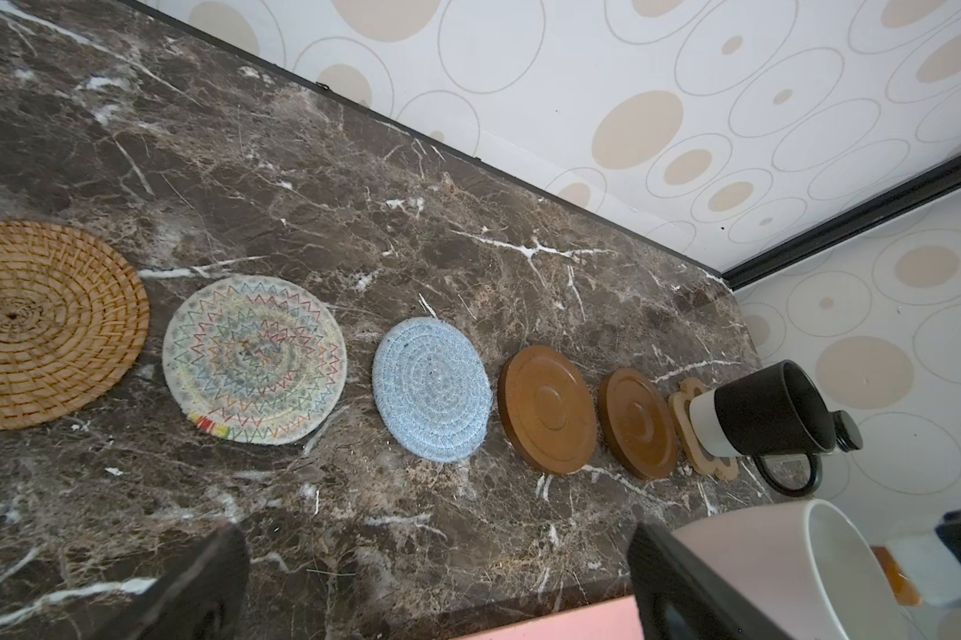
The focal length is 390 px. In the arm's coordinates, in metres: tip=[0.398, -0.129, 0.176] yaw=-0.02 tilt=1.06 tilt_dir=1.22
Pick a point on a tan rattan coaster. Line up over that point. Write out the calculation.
Tan rattan coaster: at (10, 324)
Going straight down, the gripper lands at: (289, 558)
Error right in the image: about -0.152 m
Error up in the image: about 0.096 m
Image right, in the arm's axes = (cos(yaw), sin(yaw)) = (cos(-0.02), sin(-0.02)) = (1.000, -0.020)
Image up, in the arm's axes = (-sin(yaw), cos(yaw)) = (0.020, 1.000)
Move = error right * image right + error up * image up = -0.152 * (1.000, -0.020) + 0.096 * (0.020, 1.000) = (-0.150, 0.099) m
Target = tip + move = (0.398, -0.129) + (-0.150, 0.099) = (0.248, -0.030) m
Length of the move = sqrt((-0.150)^2 + 0.099^2) = 0.180 m
Lined up before moving (within 0.02 m)? 0.180 >= 0.02, so no
